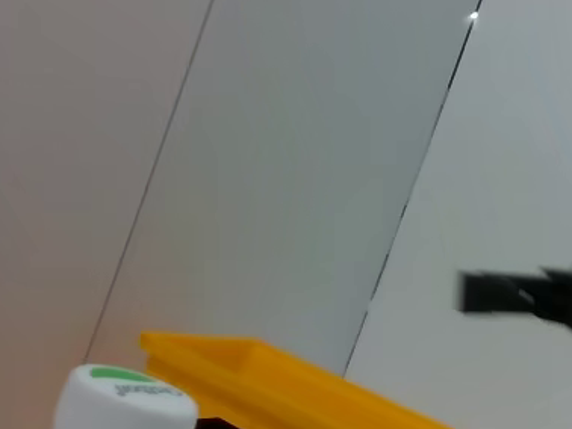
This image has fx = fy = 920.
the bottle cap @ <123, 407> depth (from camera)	20.7 centimetres
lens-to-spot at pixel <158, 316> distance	68.4 centimetres
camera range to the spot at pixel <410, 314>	96.1 centimetres
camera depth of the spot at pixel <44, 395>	61.3 centimetres
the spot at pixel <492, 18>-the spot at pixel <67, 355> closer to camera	the spot at pixel <67, 355>
